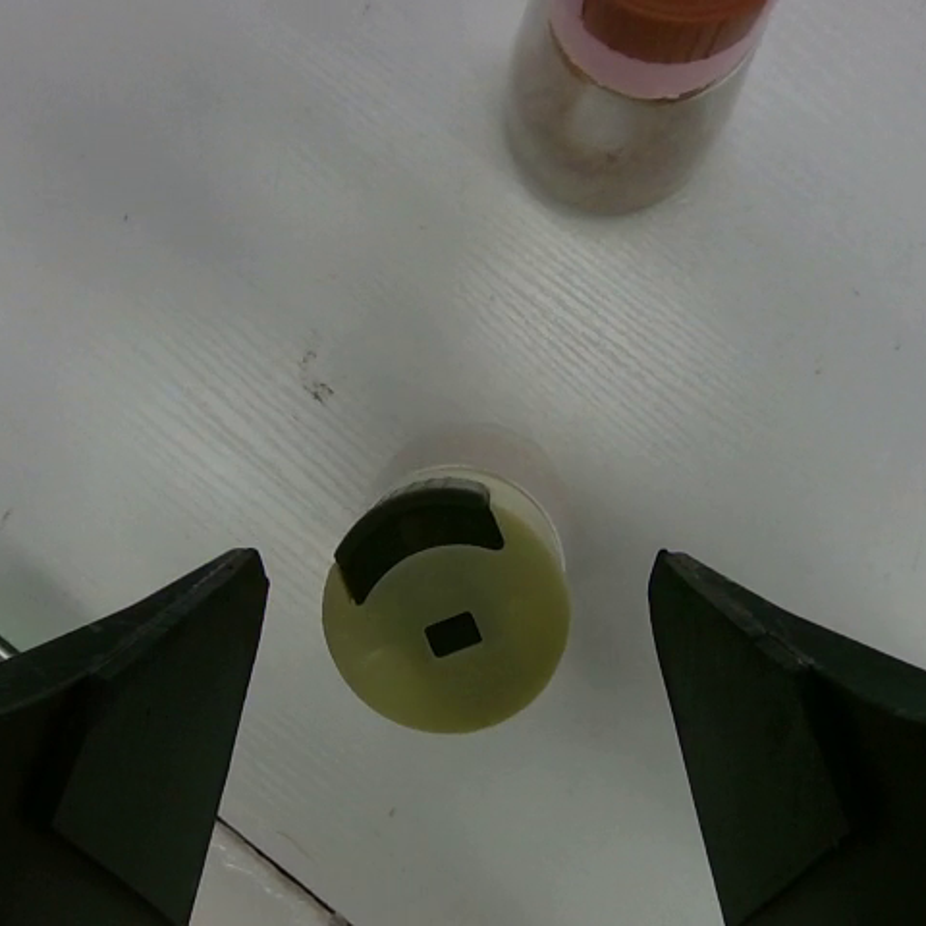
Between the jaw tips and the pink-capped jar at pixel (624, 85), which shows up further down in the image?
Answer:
The jaw tips are further down in the image.
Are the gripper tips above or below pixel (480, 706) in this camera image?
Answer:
In the camera image, the gripper tips are above pixel (480, 706).
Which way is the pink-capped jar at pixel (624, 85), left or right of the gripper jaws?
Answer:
From what I can see, right.
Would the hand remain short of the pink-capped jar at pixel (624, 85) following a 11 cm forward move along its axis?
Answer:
No.
